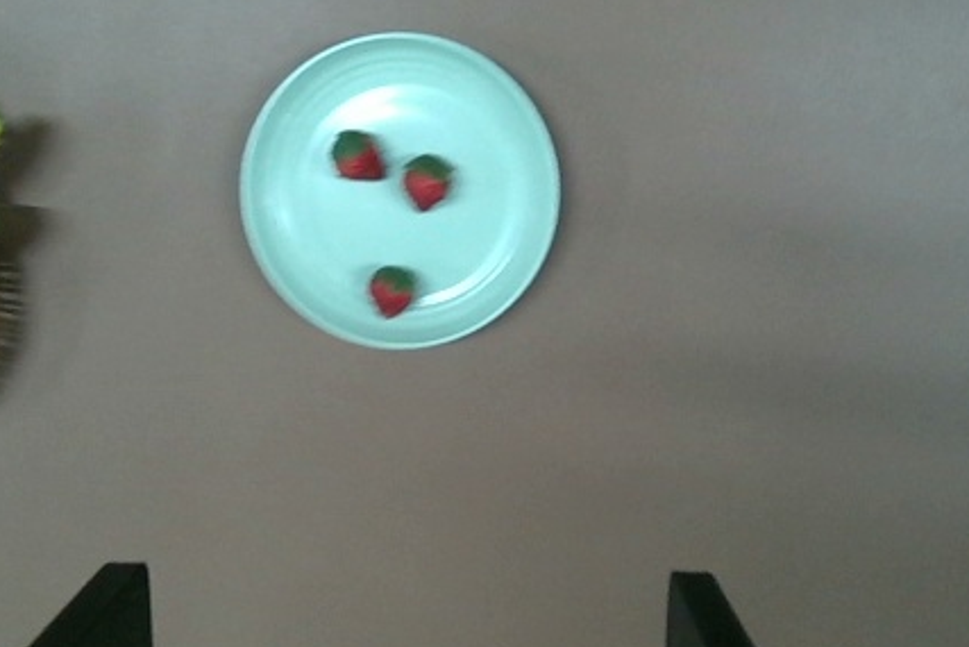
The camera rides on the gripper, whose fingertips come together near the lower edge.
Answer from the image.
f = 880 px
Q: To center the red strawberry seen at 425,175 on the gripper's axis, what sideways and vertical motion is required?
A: The alignment correction needed for the red strawberry seen at 425,175 in the end effector's frame is 2 cm to the left and 10 cm up.
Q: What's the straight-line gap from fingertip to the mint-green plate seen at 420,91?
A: roughly 44 cm
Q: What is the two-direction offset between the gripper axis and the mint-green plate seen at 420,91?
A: Go 2 cm to the left and 15 cm up.
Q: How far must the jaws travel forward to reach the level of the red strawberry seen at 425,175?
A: Something like 40 cm.
